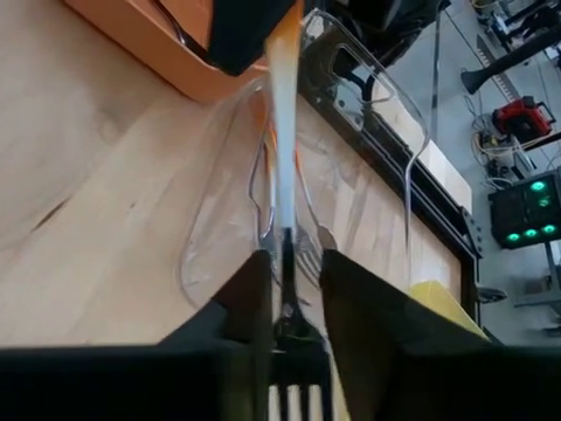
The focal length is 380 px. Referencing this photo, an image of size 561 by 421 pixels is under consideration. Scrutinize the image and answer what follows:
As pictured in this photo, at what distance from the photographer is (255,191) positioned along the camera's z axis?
347 mm

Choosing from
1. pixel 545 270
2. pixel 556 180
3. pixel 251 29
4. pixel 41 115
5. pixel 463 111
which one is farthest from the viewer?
pixel 463 111

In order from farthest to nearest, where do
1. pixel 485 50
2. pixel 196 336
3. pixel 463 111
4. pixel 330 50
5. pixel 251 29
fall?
1. pixel 485 50
2. pixel 463 111
3. pixel 330 50
4. pixel 251 29
5. pixel 196 336

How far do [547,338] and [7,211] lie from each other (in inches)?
150.24

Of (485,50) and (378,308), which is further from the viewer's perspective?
(485,50)

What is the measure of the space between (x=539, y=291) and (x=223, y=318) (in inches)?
148.51

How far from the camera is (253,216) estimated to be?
0.335 metres

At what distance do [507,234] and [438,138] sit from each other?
3.051 feet

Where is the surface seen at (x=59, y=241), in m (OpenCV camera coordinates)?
(-0.135, 0.019, 0.222)

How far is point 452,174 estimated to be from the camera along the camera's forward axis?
0.671 meters

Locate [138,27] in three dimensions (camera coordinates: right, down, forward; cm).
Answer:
(-10.5, -13.5, 27.1)

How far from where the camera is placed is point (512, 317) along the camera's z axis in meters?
2.809

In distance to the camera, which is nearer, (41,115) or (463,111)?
(41,115)

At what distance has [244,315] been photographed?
67 mm

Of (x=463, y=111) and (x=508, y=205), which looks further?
(x=463, y=111)

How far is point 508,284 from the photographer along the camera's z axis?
2.955 m

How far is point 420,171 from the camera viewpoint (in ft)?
1.820

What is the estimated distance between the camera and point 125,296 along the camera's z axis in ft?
0.783

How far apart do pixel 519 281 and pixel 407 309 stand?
3622 mm

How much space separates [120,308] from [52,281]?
4.4 cm

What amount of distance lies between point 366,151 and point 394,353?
445 millimetres

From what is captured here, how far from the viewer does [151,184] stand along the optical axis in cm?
27.6

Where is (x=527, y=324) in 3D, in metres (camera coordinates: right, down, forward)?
(1.850, 0.856, 2.950)
